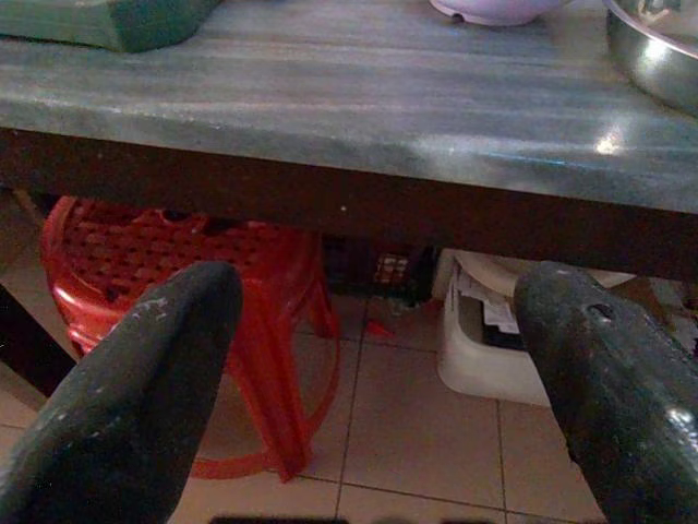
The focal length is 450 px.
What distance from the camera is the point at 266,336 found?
501 mm

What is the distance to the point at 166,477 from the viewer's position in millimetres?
66

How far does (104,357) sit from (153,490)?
2.1 centimetres

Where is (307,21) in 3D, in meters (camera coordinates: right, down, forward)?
(-0.030, -0.142, 0.260)

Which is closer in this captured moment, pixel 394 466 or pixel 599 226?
pixel 599 226

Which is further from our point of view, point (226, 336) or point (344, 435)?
point (344, 435)

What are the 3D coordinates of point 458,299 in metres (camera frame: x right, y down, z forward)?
(0.170, 0.065, 0.750)

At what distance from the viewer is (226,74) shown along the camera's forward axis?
0.213m

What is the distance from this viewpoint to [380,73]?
0.219m

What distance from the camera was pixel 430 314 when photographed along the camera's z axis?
3.144 feet

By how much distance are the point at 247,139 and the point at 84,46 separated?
107mm

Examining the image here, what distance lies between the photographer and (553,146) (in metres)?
0.184

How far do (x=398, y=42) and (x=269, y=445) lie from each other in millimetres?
614

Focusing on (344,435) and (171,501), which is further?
(344,435)

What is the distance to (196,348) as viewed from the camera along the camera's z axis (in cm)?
7.5

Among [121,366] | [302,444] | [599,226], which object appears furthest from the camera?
[302,444]

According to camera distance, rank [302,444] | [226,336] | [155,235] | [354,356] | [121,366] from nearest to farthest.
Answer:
[121,366] → [226,336] → [155,235] → [302,444] → [354,356]

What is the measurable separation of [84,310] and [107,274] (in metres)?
0.043

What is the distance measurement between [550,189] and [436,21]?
13.8 centimetres

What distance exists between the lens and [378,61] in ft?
0.751

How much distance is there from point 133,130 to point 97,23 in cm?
5.8

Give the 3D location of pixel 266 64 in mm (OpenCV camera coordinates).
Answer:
(-46, -99, 222)

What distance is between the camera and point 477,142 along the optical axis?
0.186 metres
